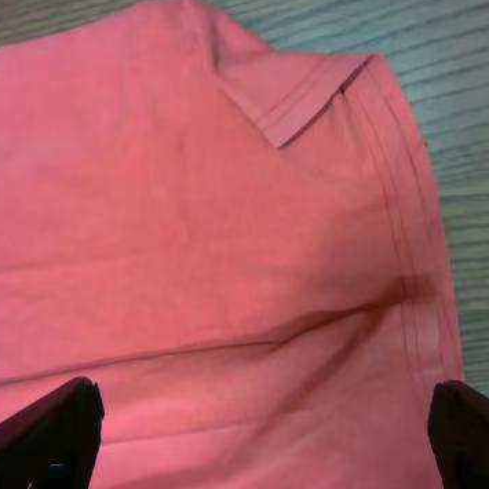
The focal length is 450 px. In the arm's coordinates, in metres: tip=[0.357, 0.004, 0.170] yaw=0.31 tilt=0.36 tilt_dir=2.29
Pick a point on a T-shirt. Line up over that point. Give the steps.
T-shirt: at (135, 205)
Where the gripper would land: (310, 269)
Error right in the image ≈ -0.113 m
Error up in the image ≈ 0.038 m
Image right, in the arm's axes = (cos(yaw), sin(yaw)) = (cos(0.31), sin(0.31)) = (0.952, 0.305)
Image up, in the arm's axes = (-sin(yaw), cos(yaw)) = (-0.305, 0.952)
Move = error right × image right + error up × image up = -0.113 × (0.952, 0.305) + 0.038 × (-0.305, 0.952) = (-0.119, 0.002) m
Target = tip + move = (0.357, 0.004) + (-0.119, 0.002) = (0.238, 0.006) m
Length of the move = √((-0.119)² + 0.002²) = 0.119 m
Lined up already (within 0.02 m)? 0.119 ≥ 0.02, so no
